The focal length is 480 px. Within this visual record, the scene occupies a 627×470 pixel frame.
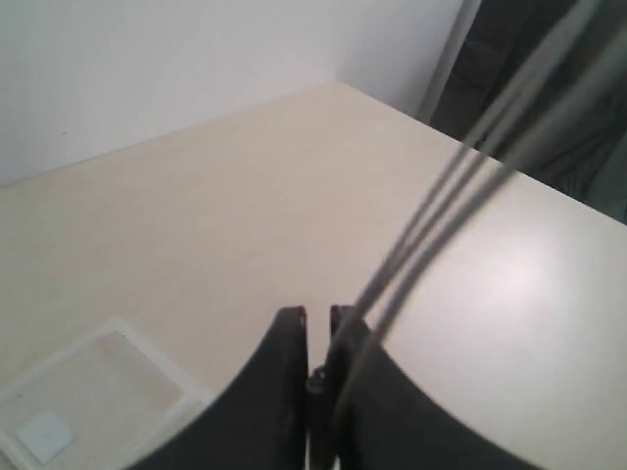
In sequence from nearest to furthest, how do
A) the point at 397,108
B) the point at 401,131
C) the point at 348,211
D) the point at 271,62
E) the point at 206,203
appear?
the point at 206,203 < the point at 348,211 < the point at 271,62 < the point at 401,131 < the point at 397,108

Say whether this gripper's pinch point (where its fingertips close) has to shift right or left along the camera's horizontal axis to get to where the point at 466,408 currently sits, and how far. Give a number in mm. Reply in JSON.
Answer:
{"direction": "right", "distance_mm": 130}

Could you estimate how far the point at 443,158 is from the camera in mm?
779

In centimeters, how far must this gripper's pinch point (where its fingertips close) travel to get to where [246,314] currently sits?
33.0

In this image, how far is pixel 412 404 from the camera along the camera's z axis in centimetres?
7.4

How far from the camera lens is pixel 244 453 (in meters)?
0.061

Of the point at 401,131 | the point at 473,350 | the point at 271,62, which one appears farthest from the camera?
the point at 401,131

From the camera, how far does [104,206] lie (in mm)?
511

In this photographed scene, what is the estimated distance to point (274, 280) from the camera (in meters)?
0.480

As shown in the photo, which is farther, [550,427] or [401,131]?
[401,131]

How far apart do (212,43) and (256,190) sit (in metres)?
0.202

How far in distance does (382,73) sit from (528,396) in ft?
2.630

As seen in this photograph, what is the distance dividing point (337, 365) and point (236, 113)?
0.688 m

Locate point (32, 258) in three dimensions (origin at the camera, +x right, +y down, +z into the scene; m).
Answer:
(-0.250, 0.040, 0.436)

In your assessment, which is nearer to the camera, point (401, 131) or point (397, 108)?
point (401, 131)

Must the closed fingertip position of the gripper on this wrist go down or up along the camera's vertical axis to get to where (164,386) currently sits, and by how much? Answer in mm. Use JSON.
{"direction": "down", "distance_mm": 99}

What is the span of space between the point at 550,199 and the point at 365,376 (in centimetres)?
75.9

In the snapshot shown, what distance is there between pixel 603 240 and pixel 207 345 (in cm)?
58.0

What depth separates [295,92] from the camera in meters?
0.846

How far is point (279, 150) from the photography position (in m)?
0.682

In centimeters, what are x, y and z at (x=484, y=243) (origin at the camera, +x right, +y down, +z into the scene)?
(21.9, 3.8, 61.6)

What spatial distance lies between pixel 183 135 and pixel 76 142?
0.143 metres

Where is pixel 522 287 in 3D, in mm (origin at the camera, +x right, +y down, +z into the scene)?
(243, 85, 561)

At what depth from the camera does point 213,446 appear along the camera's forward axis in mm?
63

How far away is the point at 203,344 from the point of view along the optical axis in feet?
1.326

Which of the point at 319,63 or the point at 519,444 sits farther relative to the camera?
the point at 319,63

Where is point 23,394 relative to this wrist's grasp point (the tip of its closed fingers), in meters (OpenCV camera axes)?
(-0.204, 0.095, 0.221)
